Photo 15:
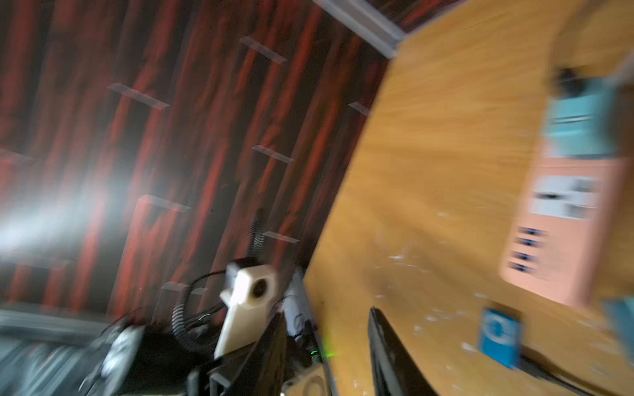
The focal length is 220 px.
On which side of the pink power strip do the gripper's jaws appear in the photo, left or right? Left.
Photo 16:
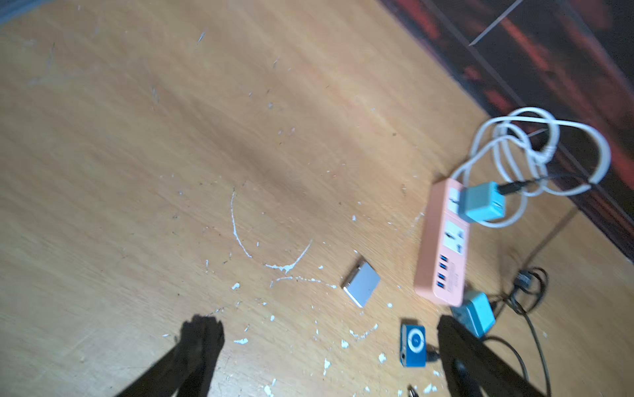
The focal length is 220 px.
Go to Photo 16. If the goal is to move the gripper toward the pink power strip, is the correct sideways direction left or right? Right.
